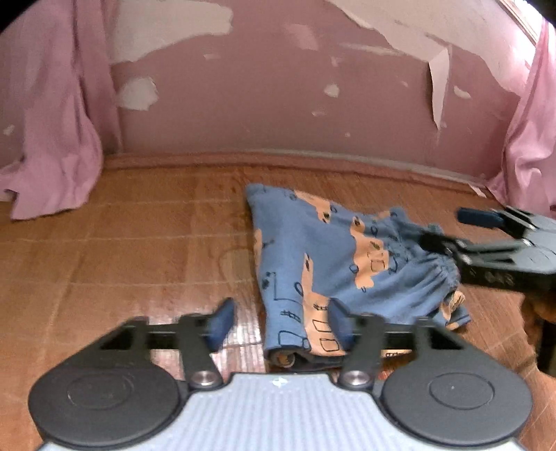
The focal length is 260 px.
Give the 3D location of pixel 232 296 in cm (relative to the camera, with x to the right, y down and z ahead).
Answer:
(-3.9, 4.8, 20.5)

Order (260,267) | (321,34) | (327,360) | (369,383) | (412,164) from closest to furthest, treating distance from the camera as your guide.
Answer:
(369,383) < (327,360) < (260,267) < (321,34) < (412,164)

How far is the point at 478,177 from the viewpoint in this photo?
1.868 ft

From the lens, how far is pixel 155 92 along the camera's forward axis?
344 millimetres

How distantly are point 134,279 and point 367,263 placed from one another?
206 millimetres

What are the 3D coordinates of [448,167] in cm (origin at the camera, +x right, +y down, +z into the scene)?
(42.2, -17.8, 53.8)

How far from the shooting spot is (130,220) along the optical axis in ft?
0.828

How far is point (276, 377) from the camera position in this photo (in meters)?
0.061

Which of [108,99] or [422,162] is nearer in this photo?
[108,99]

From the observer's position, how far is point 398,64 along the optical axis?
371mm

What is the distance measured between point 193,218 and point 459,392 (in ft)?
0.897

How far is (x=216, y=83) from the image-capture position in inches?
14.20

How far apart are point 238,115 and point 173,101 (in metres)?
0.115

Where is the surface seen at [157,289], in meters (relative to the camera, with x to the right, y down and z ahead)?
(-0.103, 0.043, 0.196)

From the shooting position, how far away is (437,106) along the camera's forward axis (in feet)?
1.410

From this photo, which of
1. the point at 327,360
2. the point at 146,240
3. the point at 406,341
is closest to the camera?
the point at 406,341

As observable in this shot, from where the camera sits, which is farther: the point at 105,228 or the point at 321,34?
the point at 321,34

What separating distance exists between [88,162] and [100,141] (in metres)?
0.067

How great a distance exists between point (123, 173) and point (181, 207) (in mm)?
134

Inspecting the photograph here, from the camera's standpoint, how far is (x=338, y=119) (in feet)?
1.429

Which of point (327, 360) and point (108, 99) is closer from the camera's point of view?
point (327, 360)

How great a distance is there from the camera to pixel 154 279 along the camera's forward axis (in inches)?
7.97

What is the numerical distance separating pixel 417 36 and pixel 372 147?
266mm
